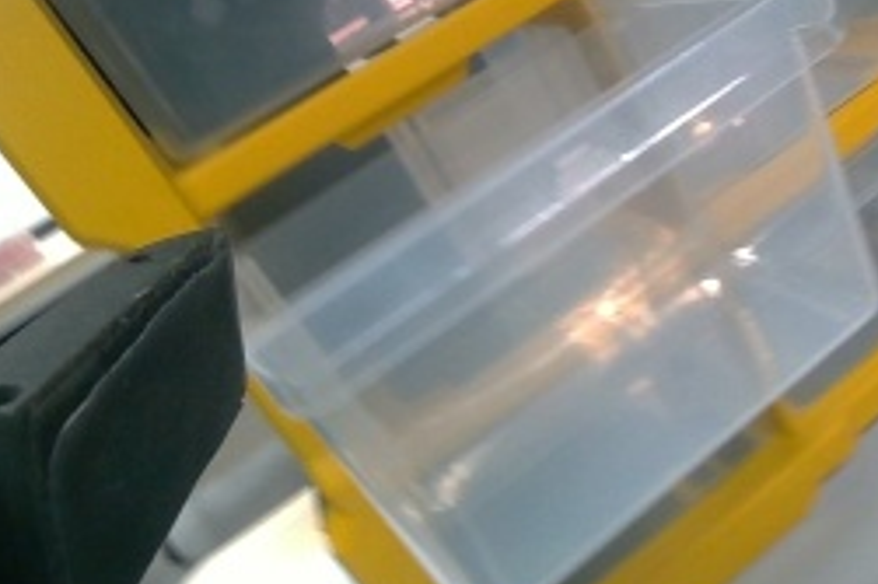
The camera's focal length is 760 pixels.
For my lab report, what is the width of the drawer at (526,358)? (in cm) 11.3 centimeters
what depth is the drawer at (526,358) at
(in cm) 15.1 centimeters
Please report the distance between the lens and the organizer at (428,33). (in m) 0.199 meters
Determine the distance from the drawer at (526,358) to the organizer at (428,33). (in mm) 93 millimeters
